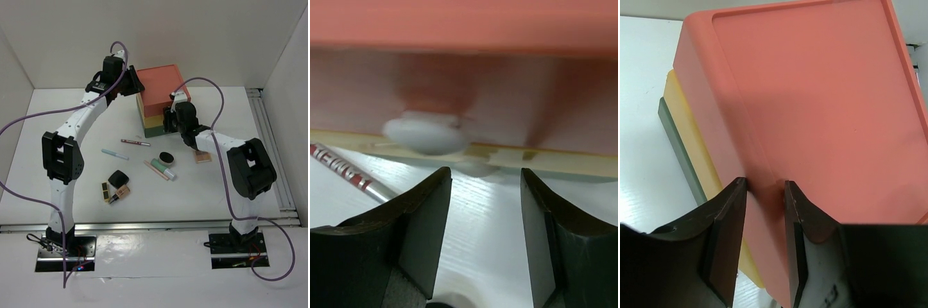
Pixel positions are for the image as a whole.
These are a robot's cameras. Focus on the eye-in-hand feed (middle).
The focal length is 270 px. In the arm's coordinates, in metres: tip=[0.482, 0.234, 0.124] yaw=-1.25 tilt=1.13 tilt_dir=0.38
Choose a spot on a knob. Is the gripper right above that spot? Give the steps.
Knob: at (423, 133)
Spot straight below the gripper: (484, 174)
Offset right in the picture ≈ -0.002 m
Offset up in the picture ≈ -0.002 m
Picture right, in the arm's axes = (cos(yaw), sin(yaw)) = (cos(-1.25), sin(-1.25)) = (0.315, -0.949)
Picture up, in the arm's axes = (-sin(yaw), cos(yaw)) = (0.949, 0.315)
Move = offset right · picture right + offset up · picture up = -0.002 · (0.315, -0.949) + (-0.002) · (0.949, 0.315) = (-0.003, 0.001) m
Target = tip + move = (0.482, 0.234) + (-0.003, 0.001) = (0.479, 0.235) m
Length of the move = √((-0.003)² + 0.001²) = 0.003 m
Lined up (within 0.02 m)? 0.003 < 0.02, so yes
